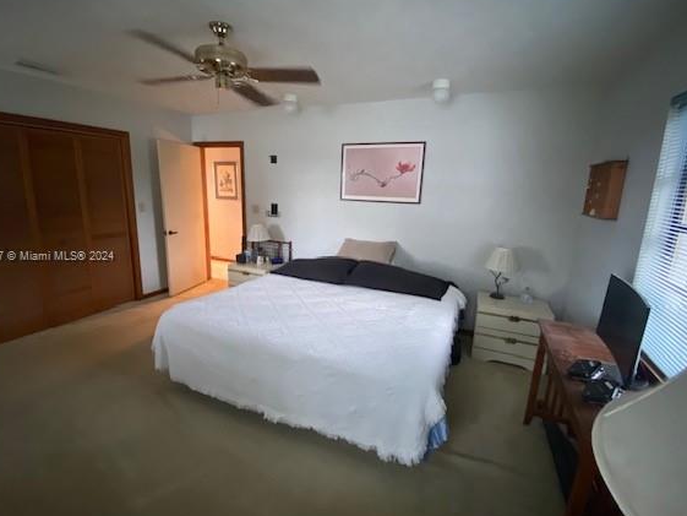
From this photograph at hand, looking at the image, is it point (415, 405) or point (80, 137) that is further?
point (80, 137)

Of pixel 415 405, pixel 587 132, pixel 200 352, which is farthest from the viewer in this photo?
pixel 587 132

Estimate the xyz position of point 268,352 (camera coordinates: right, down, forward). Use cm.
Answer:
(-44, 55, 186)

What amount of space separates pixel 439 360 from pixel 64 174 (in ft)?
12.3

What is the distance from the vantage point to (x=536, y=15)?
1653 mm

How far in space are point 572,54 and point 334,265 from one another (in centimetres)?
237

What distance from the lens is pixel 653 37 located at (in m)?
1.83

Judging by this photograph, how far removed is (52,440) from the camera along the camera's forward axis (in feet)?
5.89

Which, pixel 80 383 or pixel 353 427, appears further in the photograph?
pixel 80 383

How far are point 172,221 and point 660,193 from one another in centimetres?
448

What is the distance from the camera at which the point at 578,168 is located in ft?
9.22

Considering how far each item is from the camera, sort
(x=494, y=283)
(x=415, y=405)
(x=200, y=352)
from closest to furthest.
1. (x=415, y=405)
2. (x=200, y=352)
3. (x=494, y=283)

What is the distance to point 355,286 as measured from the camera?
9.91 feet

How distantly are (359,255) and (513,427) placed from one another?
78.0 inches

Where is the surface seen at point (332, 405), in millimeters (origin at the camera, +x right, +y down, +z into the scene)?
(-65, 810, 1760)

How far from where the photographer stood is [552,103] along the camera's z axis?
279 centimetres

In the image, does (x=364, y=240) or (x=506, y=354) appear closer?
(x=506, y=354)

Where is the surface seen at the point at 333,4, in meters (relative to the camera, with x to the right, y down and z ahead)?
(-0.05, -1.27, 1.60)

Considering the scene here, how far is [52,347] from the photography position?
2.77 m

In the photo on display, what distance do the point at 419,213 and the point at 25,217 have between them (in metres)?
3.70

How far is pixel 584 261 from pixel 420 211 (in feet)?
4.77

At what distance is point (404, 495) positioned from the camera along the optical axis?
62.8 inches

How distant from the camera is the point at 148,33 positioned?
1.94 meters
